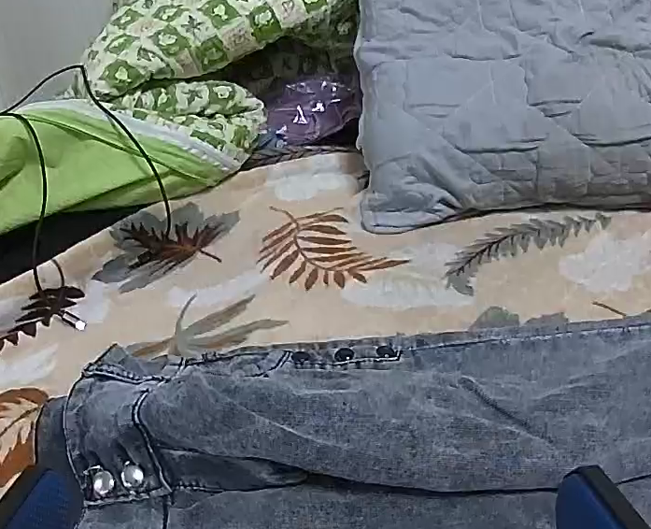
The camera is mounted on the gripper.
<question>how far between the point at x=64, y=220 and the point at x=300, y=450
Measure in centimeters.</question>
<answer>43.4</answer>
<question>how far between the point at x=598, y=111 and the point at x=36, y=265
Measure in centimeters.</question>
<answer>62.5</answer>
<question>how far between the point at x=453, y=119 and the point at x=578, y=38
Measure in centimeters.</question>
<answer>19.9</answer>
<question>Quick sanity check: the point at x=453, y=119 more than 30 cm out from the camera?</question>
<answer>yes</answer>
